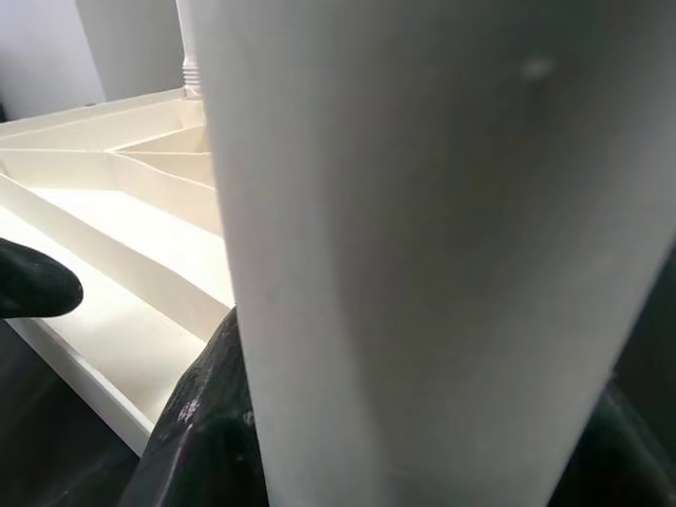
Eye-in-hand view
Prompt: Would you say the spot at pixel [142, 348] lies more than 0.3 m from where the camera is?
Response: no

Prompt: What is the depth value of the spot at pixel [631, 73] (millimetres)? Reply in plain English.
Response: From the lens, the spot at pixel [631, 73] is about 40 mm away.

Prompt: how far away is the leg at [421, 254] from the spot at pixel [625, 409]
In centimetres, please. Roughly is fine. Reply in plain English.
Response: The spot at pixel [625, 409] and the leg at [421, 254] are 4 cm apart.

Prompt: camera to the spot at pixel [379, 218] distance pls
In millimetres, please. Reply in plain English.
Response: Seen from the camera, the spot at pixel [379, 218] lies at a depth of 48 mm.

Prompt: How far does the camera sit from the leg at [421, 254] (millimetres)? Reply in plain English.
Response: Relative to the camera, the leg at [421, 254] sits at a depth of 48 mm.

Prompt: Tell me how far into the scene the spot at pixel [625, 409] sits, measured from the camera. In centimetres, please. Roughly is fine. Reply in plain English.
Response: The distance from the camera to the spot at pixel [625, 409] is 6 cm.

